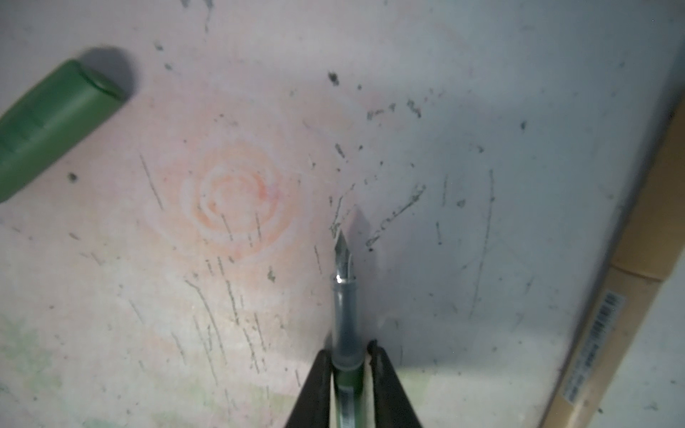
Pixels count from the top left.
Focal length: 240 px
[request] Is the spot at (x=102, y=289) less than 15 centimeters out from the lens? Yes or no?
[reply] yes
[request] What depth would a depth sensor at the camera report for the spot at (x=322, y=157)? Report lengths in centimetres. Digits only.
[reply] 8.0
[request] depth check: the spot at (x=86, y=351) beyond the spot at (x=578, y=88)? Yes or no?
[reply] yes
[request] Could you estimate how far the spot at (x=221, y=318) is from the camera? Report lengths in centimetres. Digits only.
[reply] 9.4
